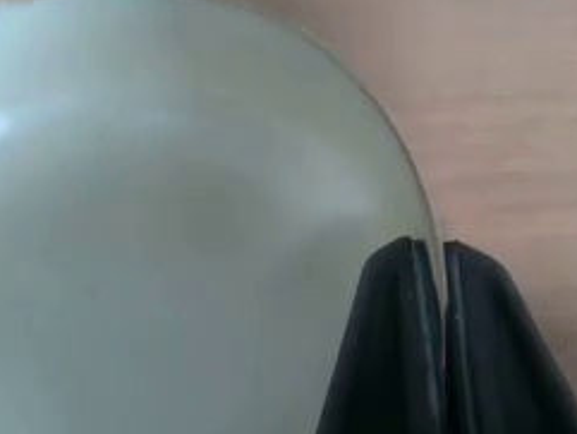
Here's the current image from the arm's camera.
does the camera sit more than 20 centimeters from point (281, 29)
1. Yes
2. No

2

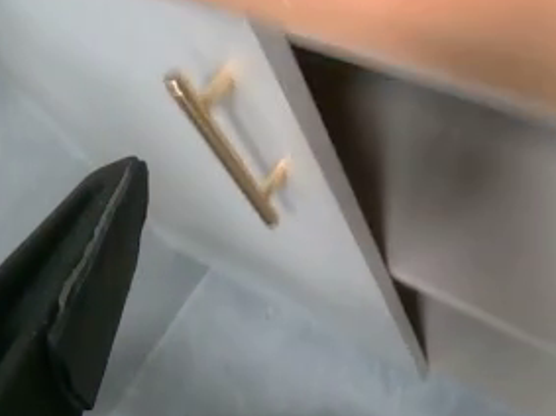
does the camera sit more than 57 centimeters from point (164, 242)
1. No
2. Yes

2

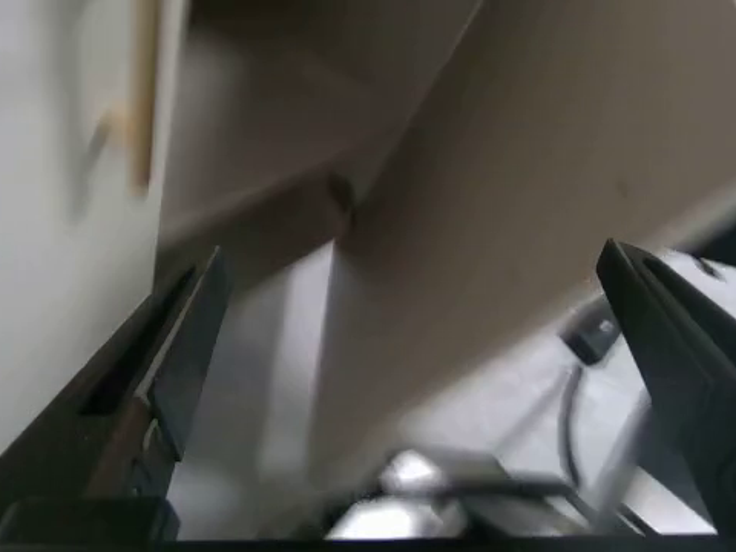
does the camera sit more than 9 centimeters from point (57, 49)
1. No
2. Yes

2

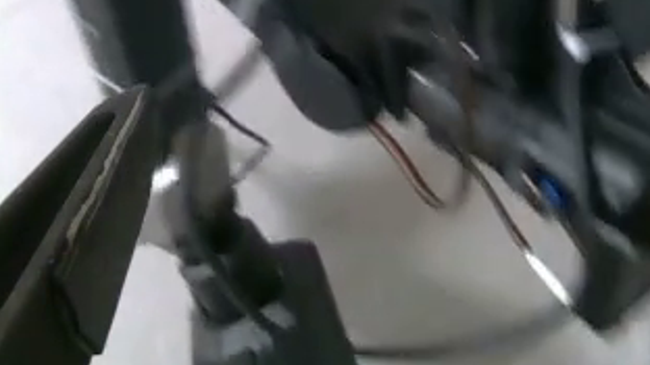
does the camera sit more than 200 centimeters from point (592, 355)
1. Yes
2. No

2

